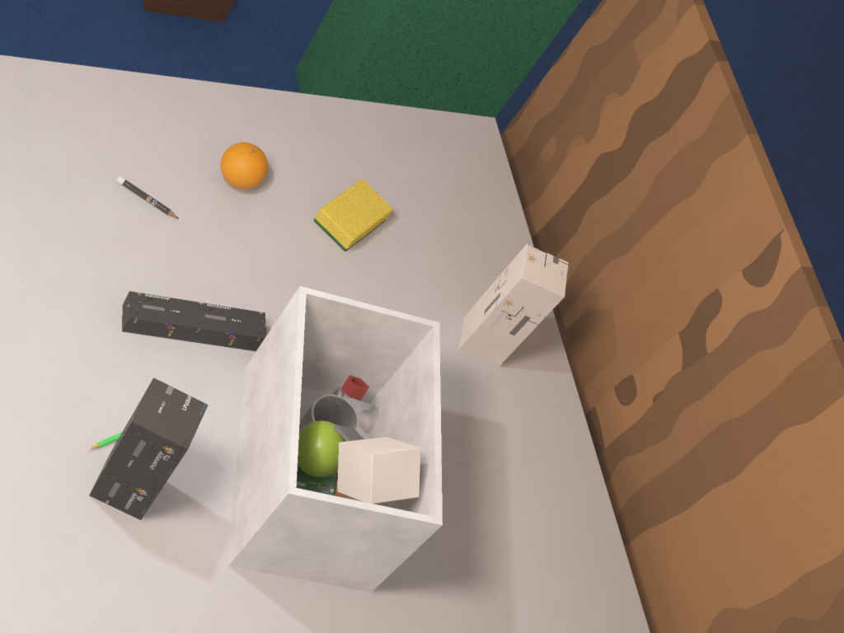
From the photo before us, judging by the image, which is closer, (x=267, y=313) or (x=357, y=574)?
(x=357, y=574)

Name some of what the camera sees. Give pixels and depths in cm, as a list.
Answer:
- nut [354, 387]: 192.6 cm

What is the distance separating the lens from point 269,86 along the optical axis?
10.902 ft

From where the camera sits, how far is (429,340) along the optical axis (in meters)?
1.88

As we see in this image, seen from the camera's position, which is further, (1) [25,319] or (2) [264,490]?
(1) [25,319]

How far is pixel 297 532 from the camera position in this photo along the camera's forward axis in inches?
68.09

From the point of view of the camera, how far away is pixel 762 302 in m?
1.93

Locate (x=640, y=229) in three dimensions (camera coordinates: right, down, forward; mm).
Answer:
(339, -135, 2180)

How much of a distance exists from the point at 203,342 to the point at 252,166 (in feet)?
0.98

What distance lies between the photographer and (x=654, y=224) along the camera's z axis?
214.9cm

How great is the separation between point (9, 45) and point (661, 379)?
170.7cm

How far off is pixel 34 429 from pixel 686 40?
109.2cm

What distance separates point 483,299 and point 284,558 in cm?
56.0

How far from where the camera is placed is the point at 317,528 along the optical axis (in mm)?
1722

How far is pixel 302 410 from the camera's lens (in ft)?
6.50

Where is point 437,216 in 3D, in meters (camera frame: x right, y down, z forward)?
(0.025, -0.164, 2.303)

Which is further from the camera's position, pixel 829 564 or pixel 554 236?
pixel 554 236

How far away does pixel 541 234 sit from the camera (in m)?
2.43
